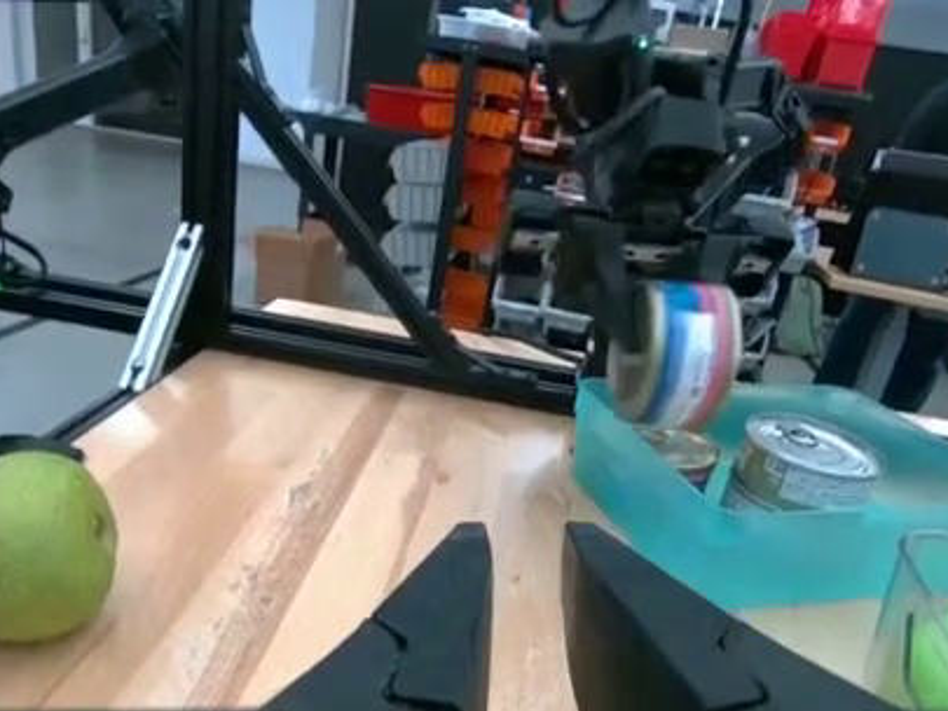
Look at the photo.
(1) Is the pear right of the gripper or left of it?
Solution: Left
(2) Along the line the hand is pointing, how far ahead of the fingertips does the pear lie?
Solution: 6.2in
